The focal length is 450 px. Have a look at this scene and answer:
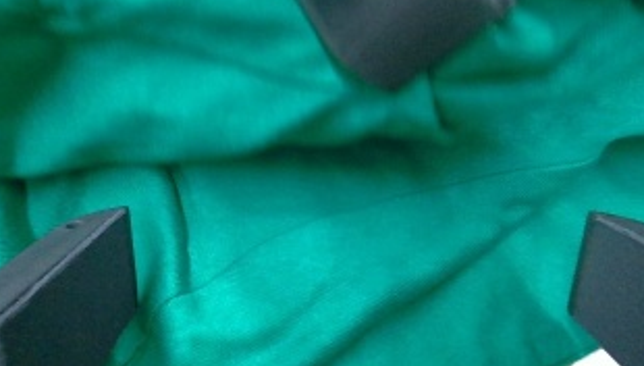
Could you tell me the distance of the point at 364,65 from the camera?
7.2 cm

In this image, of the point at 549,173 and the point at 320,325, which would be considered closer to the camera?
the point at 320,325

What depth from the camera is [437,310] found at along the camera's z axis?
3.53 inches

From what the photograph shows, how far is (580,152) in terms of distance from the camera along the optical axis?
0.104 meters

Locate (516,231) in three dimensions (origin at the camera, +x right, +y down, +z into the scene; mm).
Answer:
(42, 11, 99)

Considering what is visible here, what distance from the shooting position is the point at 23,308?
0.053m

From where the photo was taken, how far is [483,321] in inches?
3.49

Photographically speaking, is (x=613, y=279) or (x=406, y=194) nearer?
(x=613, y=279)

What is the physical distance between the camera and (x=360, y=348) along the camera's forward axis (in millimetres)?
85

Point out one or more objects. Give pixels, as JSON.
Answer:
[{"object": "green cloth", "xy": [302, 198]}]

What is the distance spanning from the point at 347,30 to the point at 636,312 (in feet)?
0.206

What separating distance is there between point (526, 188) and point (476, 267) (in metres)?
0.023

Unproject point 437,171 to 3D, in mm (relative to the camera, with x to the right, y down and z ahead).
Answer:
(26, -3, 104)

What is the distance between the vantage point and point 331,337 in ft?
0.268

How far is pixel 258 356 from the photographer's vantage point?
8.0 cm

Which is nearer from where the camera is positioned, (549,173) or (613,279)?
(613,279)

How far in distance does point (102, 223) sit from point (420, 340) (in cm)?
6.1
